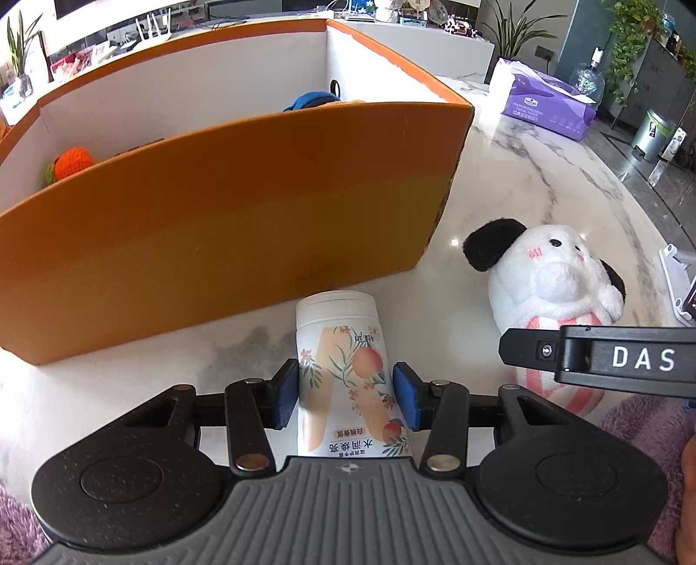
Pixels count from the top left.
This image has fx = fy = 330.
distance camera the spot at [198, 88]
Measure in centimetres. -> 24.4
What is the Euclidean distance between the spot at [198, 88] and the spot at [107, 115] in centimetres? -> 9.8
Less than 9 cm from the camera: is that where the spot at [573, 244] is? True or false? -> False
